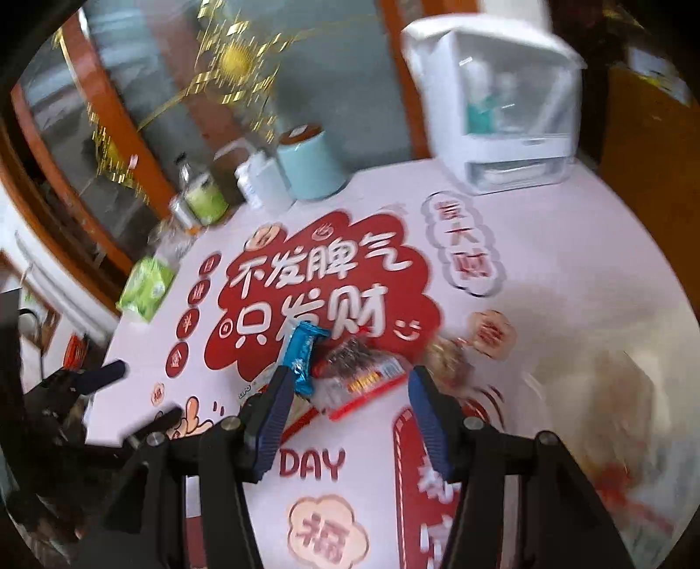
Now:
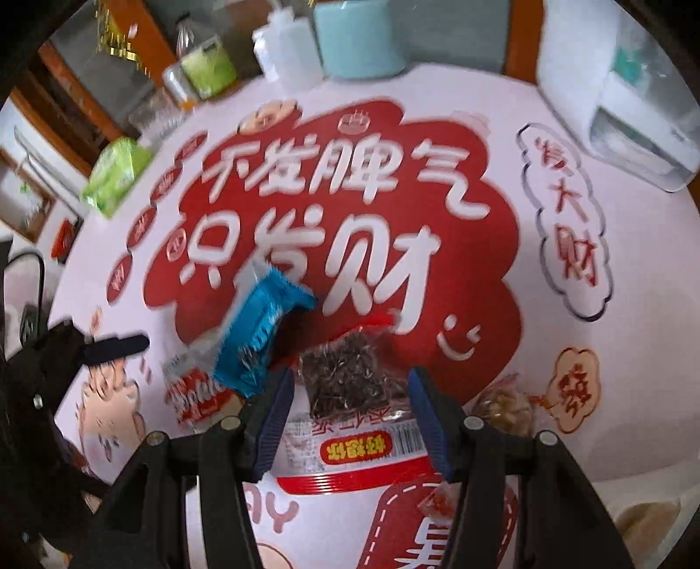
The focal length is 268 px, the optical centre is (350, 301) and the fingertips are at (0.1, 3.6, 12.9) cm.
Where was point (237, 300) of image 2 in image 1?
[284, 344]
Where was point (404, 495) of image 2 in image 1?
[406, 418]
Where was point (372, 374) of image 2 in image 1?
[364, 351]
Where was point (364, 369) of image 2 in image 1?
[360, 351]
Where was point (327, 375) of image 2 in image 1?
[342, 360]
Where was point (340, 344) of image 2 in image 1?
[345, 345]
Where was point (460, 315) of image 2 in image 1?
[405, 318]
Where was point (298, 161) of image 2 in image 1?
[296, 265]
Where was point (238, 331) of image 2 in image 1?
[288, 358]
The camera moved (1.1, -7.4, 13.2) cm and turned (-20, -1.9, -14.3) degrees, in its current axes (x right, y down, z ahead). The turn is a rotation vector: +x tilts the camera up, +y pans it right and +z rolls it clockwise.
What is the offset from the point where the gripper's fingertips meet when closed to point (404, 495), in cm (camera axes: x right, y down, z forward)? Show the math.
Match in image 1: (406, 418)
Lens distortion: too large to triangulate
Depth ≈ 12.2 cm
Right of the camera ≈ 3.1 cm
Down from the camera ≈ 11.1 cm
Offset = (right, down, depth) − fingertips = (3.1, 11.1, 12.2) − (0.1, 3.6, 12.9) = (3.0, 7.5, -0.7) cm
Would closing now pinch that exact spot? no
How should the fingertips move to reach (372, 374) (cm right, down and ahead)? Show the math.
Match in image 1: (364, 351)
Lens distortion: small
Without the rotation = (364, 351) rotated by (20, 1.9, 14.3) degrees = (372, 260)
Shift in y = 260 − 374 = -114 px
Pixels from centre = 260 − 301 = -41 px
Depth = (focal length × move down − pixels from centre × move ahead) ÷ shift = (268 × (-7.4) − (-41) × 13.2) ÷ (-114) = (-1983.2 − (-541.2)) ÷ (-114) = -1442 ÷ (-114) = 12.6 cm
Right of the camera = (x − centre x) × depth ÷ focal length = (372 − 350) × 12.6 ÷ 268 = 1.0 cm
Down from the camera = (y − centre y) × depth ÷ focal length = (374 − 301) × 12.6 ÷ 268 = 3.4 cm
Offset = (right, down, depth) − fingertips = (1.0, 3.4, 12.6) − (0.1, 3.6, 12.9) = (0.9, -0.2, -0.3) cm
Would closing now pinch that exact spot? yes
